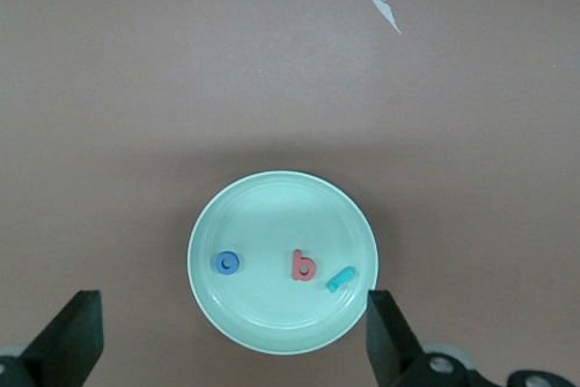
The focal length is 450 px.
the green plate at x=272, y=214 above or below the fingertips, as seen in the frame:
above
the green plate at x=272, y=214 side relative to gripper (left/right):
right
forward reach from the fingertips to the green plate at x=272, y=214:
31.7cm
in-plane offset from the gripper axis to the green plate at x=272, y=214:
1.9cm right, 5.7cm down
